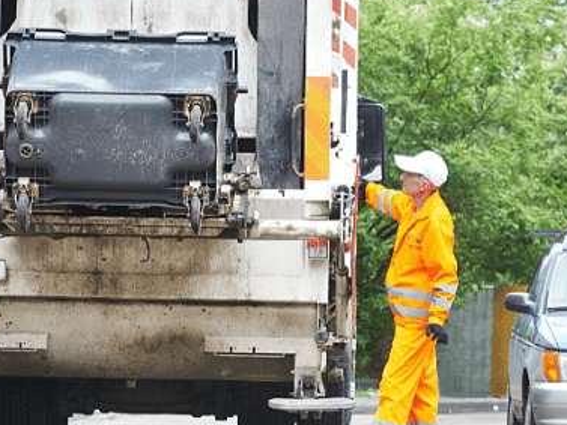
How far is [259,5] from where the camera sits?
47.8 feet

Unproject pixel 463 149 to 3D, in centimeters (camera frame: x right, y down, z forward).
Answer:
(257, -90, 3861)

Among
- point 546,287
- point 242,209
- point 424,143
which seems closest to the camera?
point 242,209

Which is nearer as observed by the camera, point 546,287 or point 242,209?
point 242,209

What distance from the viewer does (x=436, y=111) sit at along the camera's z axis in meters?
39.9

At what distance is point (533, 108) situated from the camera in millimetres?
40467

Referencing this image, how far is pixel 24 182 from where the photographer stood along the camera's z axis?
13.2 m

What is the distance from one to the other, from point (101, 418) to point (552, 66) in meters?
13.9

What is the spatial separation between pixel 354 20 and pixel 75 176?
13.1ft

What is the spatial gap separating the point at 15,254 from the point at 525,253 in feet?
94.6

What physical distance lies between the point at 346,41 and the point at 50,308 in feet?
9.31

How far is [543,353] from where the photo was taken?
63.8 ft

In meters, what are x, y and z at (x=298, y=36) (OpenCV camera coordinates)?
(0.08, -0.94, 14.53)

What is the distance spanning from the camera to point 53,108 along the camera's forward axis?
1326 centimetres

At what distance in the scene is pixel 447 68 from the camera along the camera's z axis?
40.0m

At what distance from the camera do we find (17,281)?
1449 centimetres

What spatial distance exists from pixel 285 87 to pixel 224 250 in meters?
0.93

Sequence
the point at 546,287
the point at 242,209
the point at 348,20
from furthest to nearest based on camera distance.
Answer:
the point at 546,287, the point at 348,20, the point at 242,209

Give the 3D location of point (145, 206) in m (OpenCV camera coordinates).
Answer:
(-0.68, -0.03, 13.43)

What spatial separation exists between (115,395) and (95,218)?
11.0 feet

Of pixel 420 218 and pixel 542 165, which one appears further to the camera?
pixel 542 165

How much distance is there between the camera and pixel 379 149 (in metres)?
17.8

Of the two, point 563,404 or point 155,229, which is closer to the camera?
point 155,229
